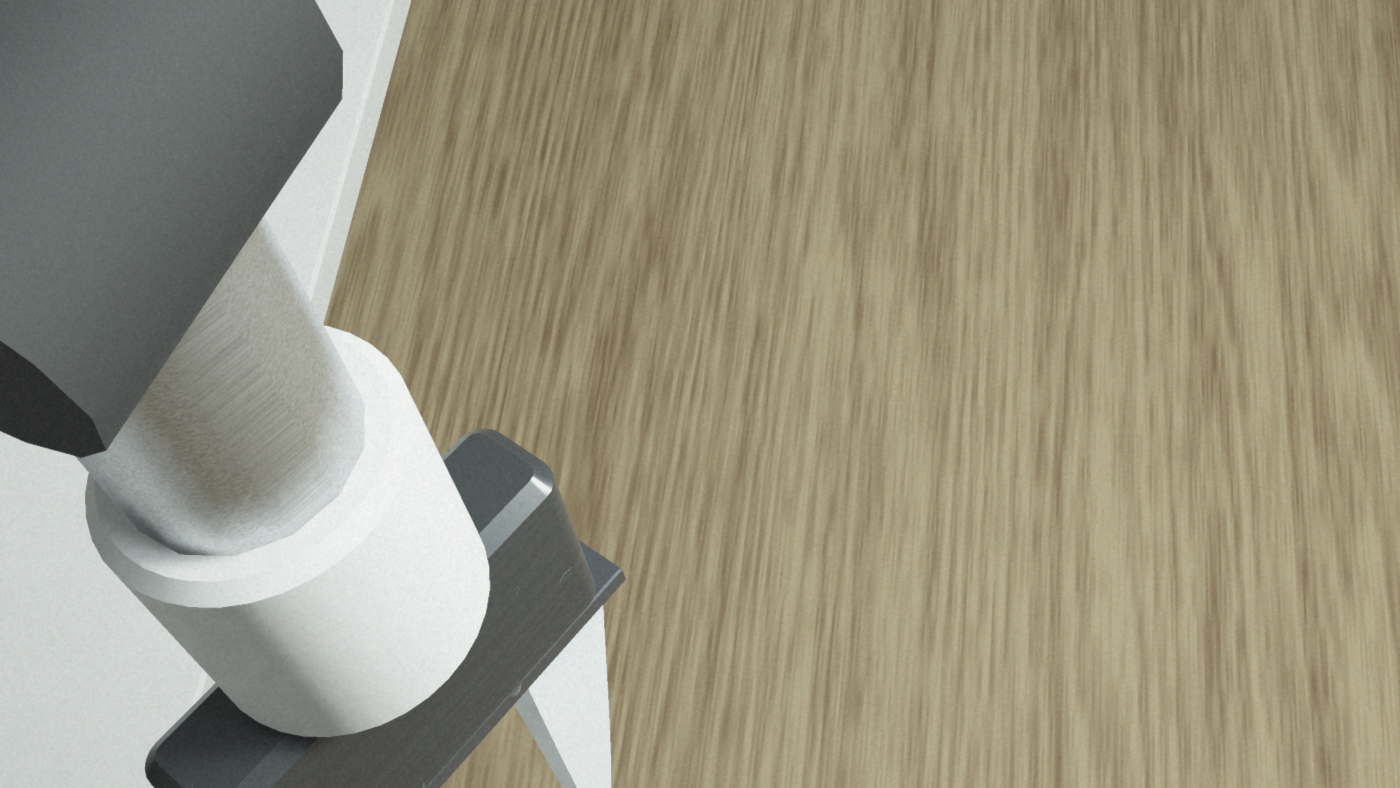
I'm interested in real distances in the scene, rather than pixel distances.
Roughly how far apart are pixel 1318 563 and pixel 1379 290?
28.7 centimetres

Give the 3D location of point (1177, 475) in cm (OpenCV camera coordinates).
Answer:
(41.4, 7.1, 129.7)

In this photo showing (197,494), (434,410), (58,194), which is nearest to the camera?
(58,194)

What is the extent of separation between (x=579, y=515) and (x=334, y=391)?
103.7 cm

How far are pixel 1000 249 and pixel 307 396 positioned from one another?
1221 millimetres

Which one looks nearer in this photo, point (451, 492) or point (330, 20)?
point (451, 492)

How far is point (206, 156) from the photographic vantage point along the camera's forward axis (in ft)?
0.593

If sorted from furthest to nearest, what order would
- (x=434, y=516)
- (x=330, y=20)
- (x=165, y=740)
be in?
(x=330, y=20), (x=165, y=740), (x=434, y=516)

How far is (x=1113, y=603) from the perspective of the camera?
49.03 inches

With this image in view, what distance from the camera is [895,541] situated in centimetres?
126.3

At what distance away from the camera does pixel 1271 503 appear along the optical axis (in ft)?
4.228

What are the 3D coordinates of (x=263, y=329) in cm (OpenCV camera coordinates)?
(-6.1, -0.9, 21.1)

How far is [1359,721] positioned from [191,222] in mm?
1221

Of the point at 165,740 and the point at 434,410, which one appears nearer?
the point at 165,740

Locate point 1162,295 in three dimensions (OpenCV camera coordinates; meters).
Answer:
(0.425, -0.091, 1.374)

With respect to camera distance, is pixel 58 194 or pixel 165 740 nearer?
pixel 58 194

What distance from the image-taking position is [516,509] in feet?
1.002

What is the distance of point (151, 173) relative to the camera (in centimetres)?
17.4

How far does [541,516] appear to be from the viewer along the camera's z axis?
0.311m

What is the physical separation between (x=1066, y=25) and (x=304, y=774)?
137.3 centimetres

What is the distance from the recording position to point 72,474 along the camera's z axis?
2.056 feet

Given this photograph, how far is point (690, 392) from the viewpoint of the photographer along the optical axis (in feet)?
4.320
